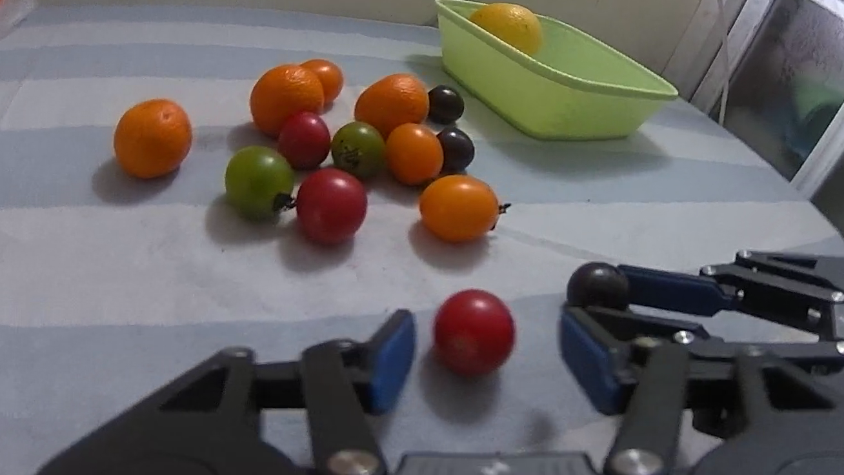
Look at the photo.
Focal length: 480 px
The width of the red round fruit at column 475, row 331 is 2.7 cm.
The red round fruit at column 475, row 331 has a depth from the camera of 15.0 cm.
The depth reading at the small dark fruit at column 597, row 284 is 19.8 cm.
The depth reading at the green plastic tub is 29.7 cm.
